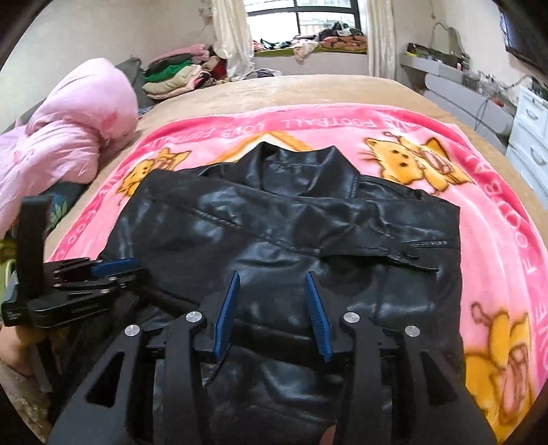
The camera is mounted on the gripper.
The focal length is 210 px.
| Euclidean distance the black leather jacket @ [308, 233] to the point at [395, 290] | 9cm. |
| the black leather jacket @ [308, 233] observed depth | 19cm. |
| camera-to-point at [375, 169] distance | 30cm. |
